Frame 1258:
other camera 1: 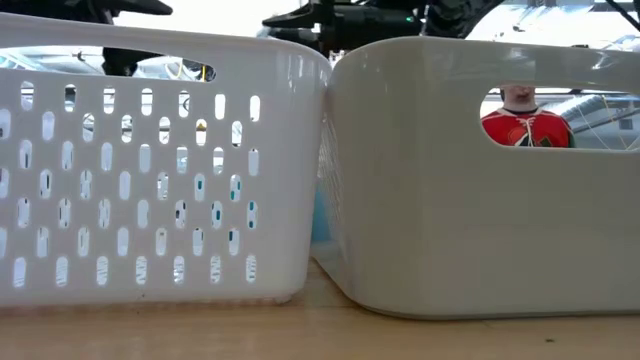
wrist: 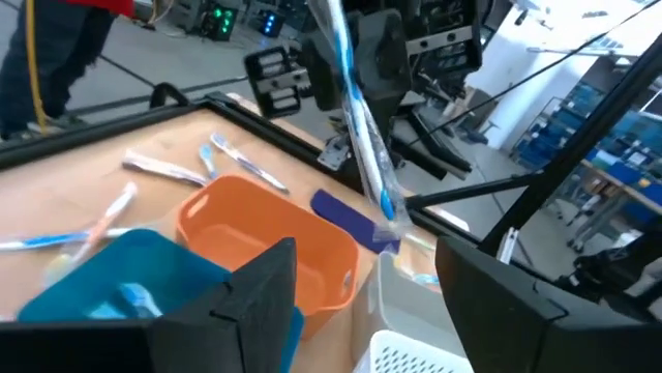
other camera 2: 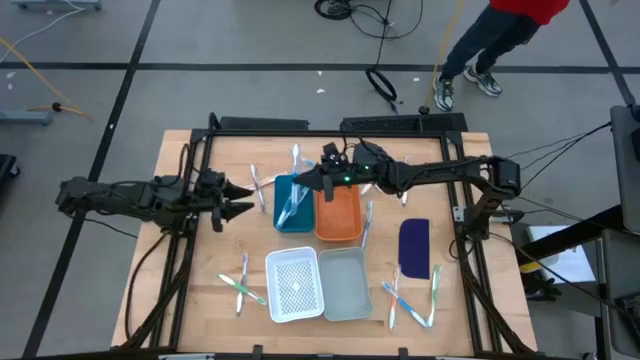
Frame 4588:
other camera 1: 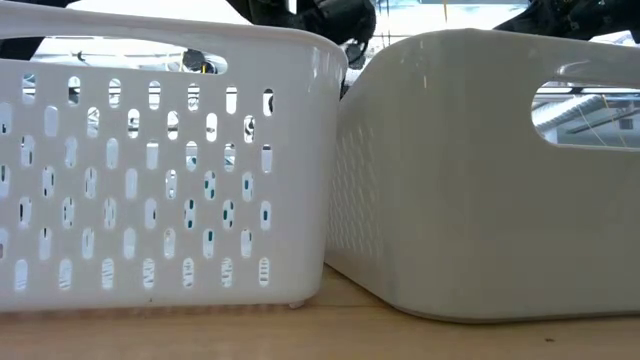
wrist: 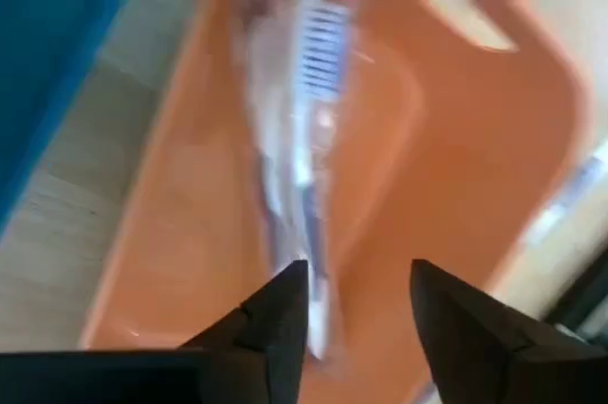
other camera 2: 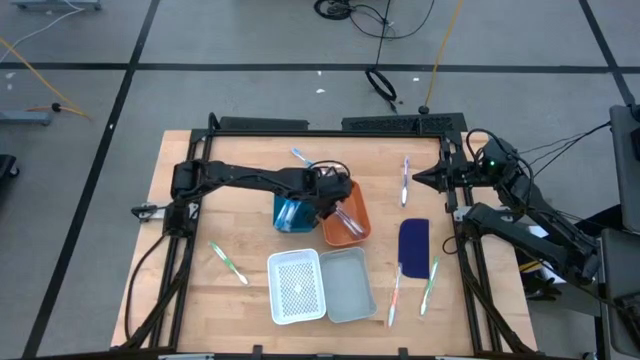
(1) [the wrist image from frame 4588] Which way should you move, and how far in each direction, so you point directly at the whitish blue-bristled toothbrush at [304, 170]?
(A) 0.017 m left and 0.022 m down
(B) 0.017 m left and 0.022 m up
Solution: B
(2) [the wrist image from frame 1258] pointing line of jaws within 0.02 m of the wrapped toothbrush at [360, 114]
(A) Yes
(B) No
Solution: B
